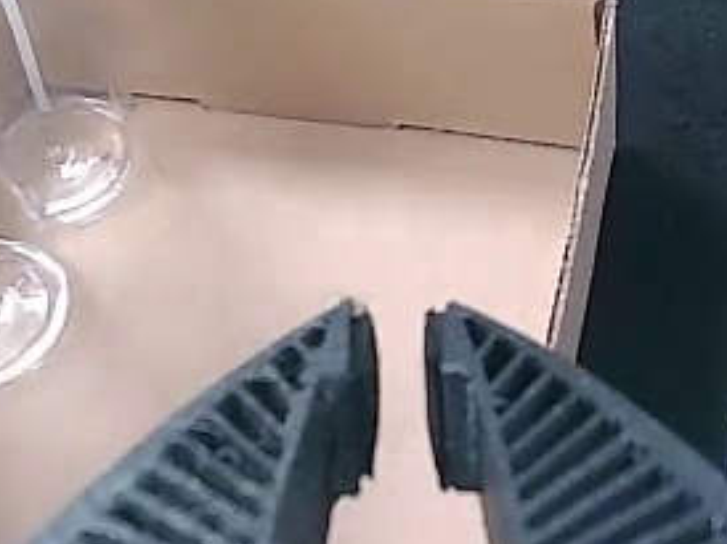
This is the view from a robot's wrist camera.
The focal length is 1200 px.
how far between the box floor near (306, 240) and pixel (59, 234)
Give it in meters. Approximately 0.060 m
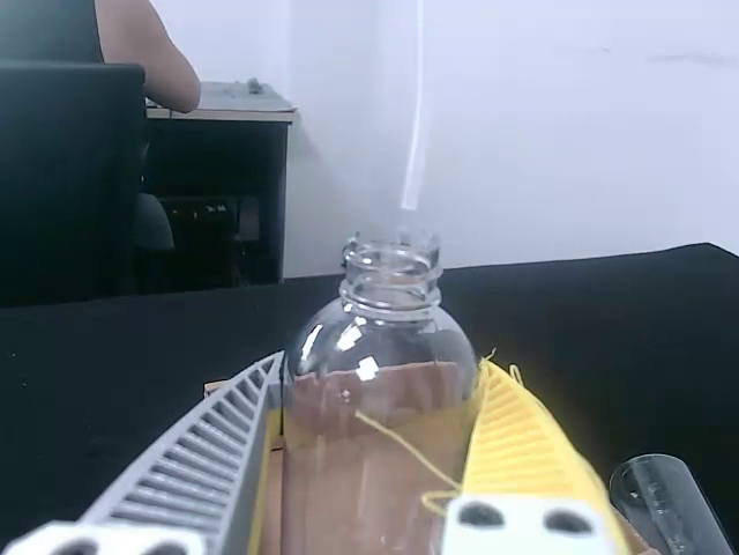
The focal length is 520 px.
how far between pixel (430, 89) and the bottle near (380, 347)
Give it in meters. Approximately 1.241 m
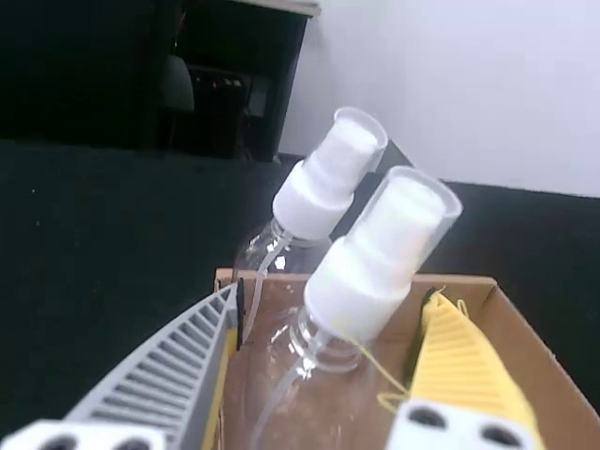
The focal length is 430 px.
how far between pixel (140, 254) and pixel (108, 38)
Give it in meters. Approximately 0.367 m
